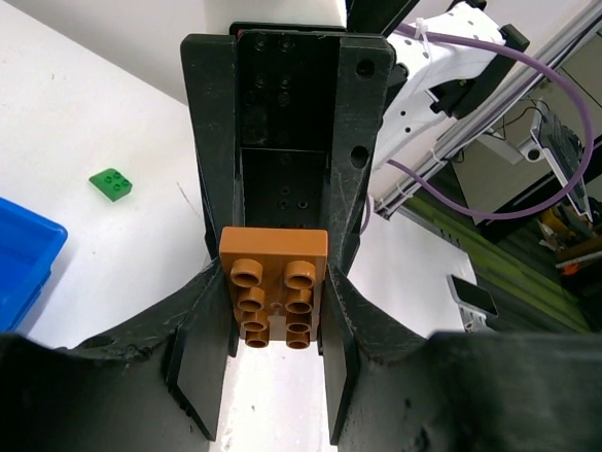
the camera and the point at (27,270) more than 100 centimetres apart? No.
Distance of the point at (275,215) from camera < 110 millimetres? No.
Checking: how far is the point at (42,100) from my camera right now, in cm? 59.6 centimetres.
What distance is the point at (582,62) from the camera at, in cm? 320.4 centimetres.
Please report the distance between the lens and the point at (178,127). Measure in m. 0.739 metres.
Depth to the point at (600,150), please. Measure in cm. 303.7 centimetres.
